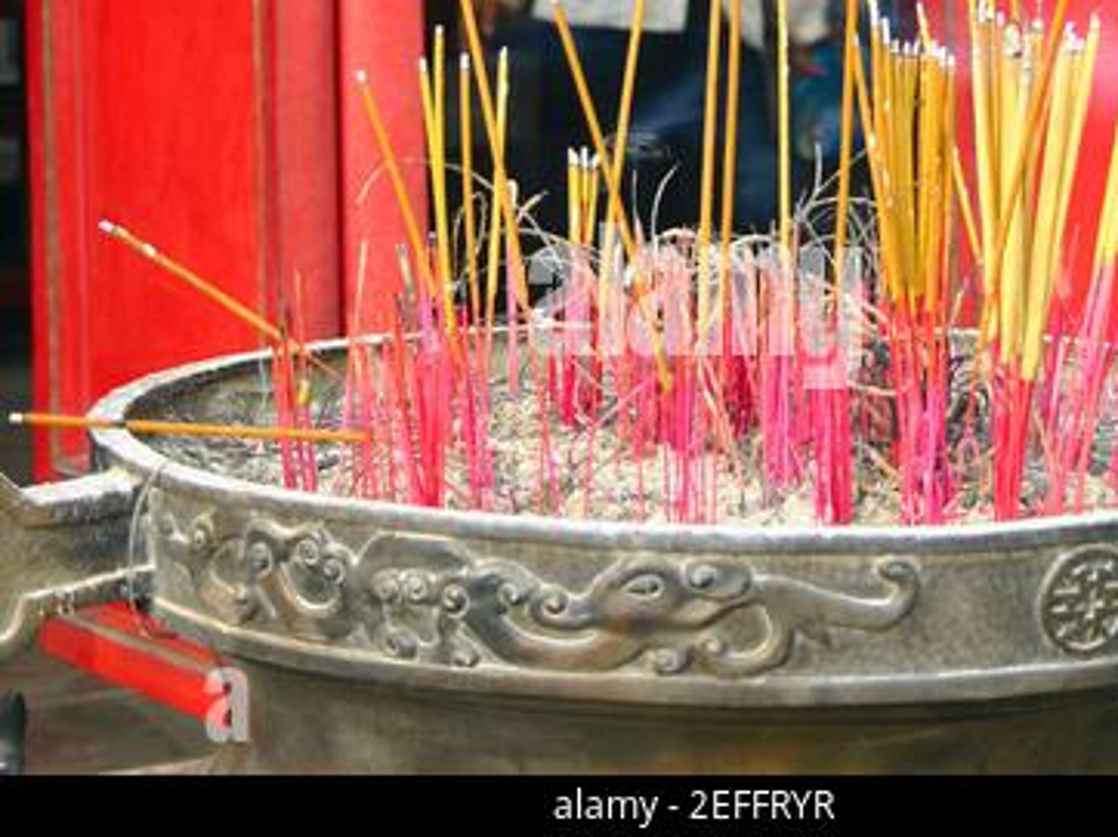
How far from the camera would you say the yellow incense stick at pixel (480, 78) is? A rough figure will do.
about 191cm

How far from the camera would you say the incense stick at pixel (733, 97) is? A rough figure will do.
about 184cm

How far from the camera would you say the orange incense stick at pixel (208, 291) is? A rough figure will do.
about 194cm

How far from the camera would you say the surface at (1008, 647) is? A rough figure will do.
about 165cm

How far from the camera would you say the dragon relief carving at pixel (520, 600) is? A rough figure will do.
about 165cm

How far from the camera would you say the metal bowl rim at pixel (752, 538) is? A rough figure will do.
about 163cm

